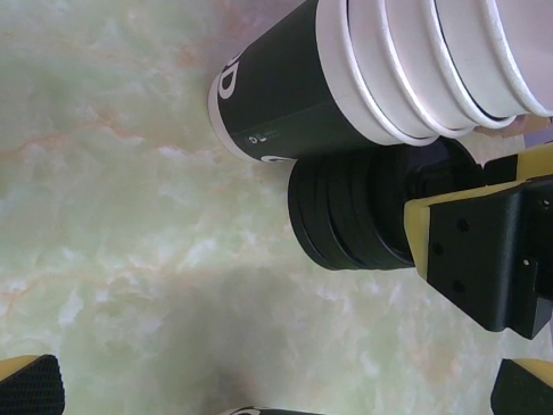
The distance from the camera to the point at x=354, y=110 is 19 centimeters.
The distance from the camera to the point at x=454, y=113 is 17 centimeters.
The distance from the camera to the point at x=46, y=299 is 19 centimeters.
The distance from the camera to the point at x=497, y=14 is 13 centimeters.
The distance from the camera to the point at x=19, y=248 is 18 centimeters.
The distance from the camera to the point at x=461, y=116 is 17 centimeters.
